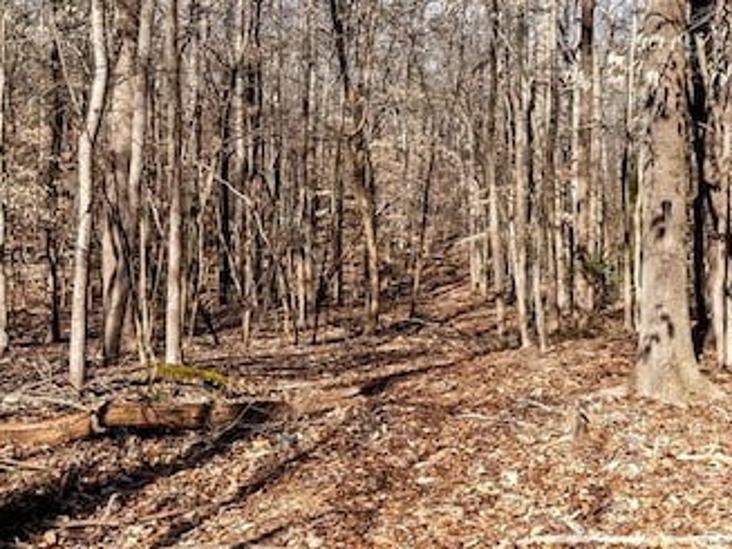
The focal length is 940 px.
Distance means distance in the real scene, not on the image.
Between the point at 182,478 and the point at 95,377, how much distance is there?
303 centimetres

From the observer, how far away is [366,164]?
15377 millimetres

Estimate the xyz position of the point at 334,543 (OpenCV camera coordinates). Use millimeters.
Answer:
(-166, 1460, 5290)

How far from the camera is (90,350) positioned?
14.5 metres

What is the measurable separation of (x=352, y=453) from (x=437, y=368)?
360cm

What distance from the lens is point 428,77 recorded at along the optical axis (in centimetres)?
2514

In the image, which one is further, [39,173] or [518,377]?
[39,173]

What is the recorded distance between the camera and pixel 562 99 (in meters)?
15.5

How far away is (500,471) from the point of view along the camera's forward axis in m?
6.06

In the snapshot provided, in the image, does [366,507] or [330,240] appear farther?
[330,240]

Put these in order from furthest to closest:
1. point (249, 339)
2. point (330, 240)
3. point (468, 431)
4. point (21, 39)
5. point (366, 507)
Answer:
point (330, 240)
point (21, 39)
point (249, 339)
point (468, 431)
point (366, 507)

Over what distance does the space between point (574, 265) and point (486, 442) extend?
23.1ft

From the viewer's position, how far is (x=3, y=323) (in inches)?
585

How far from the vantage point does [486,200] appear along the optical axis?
18.3 metres

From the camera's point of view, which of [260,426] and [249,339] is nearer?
[260,426]

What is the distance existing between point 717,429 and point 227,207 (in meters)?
14.8

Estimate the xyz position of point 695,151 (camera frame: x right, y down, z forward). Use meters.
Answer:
(3.26, -1.22, 9.14)

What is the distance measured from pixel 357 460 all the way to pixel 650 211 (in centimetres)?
290

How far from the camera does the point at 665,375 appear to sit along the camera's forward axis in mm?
7109

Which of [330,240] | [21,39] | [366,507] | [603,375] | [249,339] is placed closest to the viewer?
[366,507]

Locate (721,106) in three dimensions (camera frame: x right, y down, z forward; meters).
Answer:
(3.12, -1.47, 8.04)

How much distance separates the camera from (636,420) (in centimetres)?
676

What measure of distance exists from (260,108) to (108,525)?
14.1 metres
